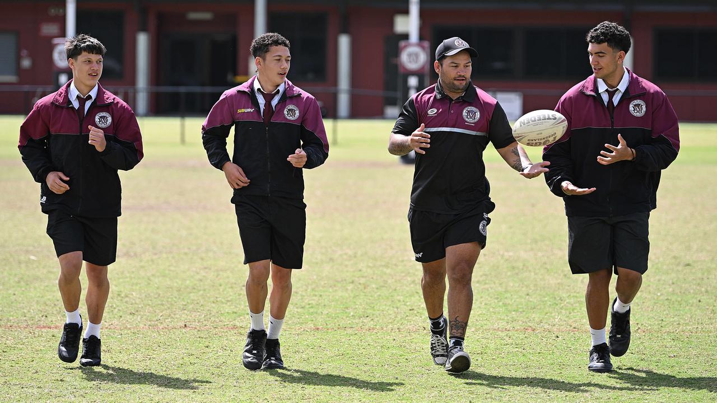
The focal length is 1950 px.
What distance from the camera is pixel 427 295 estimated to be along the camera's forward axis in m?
12.8

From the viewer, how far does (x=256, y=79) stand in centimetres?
1254

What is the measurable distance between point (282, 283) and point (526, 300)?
14.7 ft

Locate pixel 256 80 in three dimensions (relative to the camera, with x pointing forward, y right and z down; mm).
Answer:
(12547, -657, -780)

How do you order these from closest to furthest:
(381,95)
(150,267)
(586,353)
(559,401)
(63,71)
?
(559,401) < (586,353) < (150,267) < (63,71) < (381,95)

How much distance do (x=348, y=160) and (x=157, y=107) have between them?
33041mm

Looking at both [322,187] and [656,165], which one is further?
[322,187]

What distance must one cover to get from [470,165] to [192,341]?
2.52 m

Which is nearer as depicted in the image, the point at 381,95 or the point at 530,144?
the point at 530,144

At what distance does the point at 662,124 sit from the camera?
1207cm

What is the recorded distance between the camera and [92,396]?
35.2 ft

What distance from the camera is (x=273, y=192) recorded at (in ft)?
40.1

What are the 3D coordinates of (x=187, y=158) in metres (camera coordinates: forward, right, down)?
(45.94, -4.02, -1.02)

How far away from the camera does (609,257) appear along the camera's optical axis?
12.2 m

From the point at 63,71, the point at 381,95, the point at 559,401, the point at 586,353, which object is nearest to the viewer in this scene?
the point at 559,401

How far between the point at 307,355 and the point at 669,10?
2374 inches

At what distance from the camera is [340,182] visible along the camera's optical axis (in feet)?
120

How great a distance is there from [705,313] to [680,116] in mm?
55940

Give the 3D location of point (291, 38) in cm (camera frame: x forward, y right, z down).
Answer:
(7462, -258, -622)

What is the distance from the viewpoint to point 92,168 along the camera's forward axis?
12250mm

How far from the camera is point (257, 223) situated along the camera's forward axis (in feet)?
40.3

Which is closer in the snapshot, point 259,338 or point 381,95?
point 259,338

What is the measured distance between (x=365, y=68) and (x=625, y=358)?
62.4 metres
